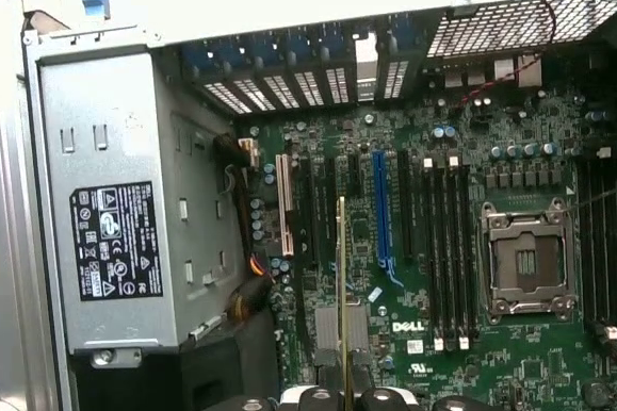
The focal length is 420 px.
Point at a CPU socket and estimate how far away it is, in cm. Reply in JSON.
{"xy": [530, 268], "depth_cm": 34.6}
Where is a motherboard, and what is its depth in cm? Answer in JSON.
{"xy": [492, 200], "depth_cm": 34.9}
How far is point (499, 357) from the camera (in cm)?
35.5
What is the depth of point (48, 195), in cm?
23.5
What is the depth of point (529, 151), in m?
0.337
